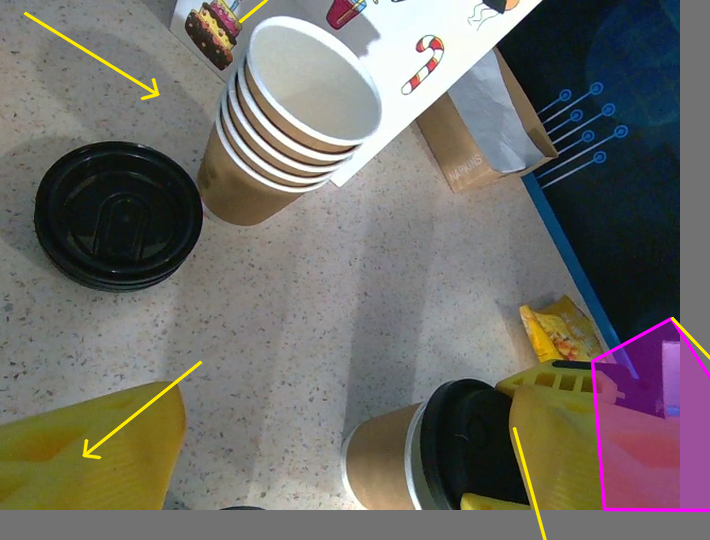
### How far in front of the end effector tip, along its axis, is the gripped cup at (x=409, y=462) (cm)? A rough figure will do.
9 cm

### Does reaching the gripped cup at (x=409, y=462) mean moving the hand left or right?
Right

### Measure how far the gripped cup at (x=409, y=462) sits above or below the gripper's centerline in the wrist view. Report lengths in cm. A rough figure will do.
14 cm down

